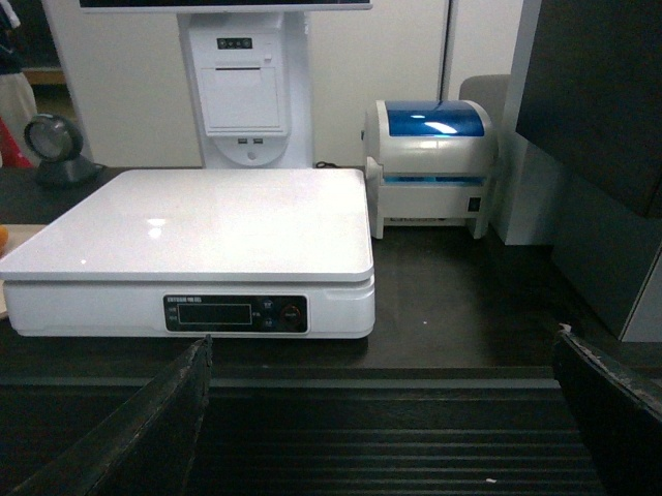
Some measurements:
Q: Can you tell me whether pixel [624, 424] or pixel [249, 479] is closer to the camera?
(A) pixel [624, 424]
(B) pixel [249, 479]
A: A
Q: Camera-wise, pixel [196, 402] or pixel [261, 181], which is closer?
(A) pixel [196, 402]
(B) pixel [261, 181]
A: A
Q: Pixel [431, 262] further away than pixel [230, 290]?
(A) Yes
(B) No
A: A
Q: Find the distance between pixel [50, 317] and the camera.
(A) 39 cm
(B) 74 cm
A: A
